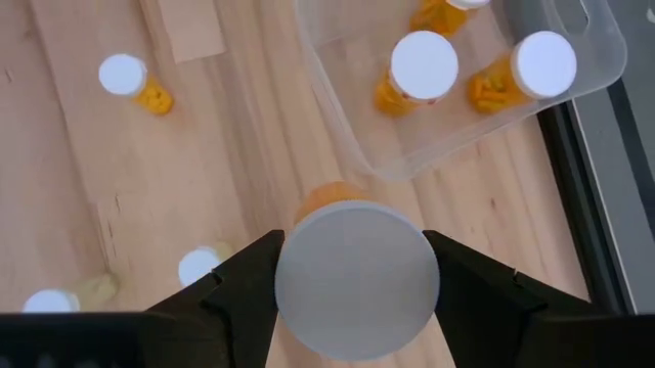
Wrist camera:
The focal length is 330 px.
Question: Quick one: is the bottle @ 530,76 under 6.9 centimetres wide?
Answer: Yep

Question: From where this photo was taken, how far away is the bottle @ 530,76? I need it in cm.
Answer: 22.2 centimetres

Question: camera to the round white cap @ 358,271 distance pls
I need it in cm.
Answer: 8.5 centimetres

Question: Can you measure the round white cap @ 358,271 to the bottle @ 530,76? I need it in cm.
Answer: 21.1 centimetres

